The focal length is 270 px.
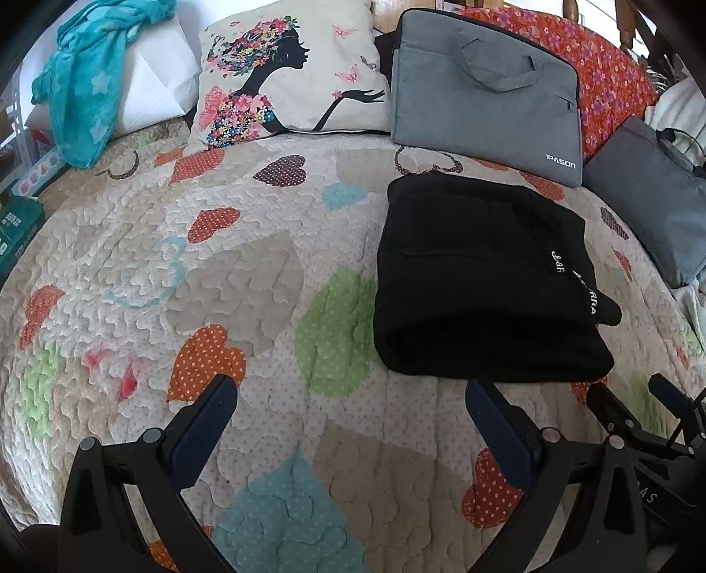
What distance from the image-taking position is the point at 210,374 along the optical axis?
147 mm

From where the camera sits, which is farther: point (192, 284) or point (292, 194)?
point (292, 194)

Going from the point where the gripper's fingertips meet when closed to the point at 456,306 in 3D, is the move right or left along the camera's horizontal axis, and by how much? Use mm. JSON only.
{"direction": "right", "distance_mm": 51}

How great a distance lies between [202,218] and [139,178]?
20.8cm

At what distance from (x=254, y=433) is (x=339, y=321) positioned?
8.8 centimetres

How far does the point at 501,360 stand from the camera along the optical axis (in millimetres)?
137

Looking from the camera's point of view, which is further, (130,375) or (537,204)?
(537,204)

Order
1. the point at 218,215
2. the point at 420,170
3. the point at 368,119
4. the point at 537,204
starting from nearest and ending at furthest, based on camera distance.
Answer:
1. the point at 537,204
2. the point at 218,215
3. the point at 420,170
4. the point at 368,119

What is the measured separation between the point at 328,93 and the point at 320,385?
0.41 m

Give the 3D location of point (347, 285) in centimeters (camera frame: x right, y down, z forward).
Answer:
(-0.3, -0.8, 19.6)

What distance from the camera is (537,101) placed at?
30.1cm

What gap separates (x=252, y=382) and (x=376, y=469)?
0.278ft

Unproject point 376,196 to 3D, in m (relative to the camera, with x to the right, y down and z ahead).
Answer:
(0.027, -0.109, 0.280)

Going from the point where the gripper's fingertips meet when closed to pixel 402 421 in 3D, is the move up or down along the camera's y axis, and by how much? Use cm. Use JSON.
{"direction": "down", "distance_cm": 3.2}

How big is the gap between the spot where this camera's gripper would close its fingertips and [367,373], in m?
0.02

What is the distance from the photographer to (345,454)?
4.74 inches

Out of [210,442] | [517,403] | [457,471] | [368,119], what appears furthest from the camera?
[368,119]

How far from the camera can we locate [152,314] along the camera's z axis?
17.5 cm

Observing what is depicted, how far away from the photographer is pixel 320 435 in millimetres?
127

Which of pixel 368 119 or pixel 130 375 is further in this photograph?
pixel 368 119

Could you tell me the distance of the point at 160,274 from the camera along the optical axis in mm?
205

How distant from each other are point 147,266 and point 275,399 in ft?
0.64

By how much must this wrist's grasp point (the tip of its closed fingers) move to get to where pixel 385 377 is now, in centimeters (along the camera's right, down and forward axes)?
(2.0, 1.1, 1.9)

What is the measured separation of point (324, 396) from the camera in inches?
5.58

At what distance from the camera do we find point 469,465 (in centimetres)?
11.2

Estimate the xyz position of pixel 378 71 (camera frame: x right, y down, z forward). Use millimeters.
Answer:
(45, -374, 333)

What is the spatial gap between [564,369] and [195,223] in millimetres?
356
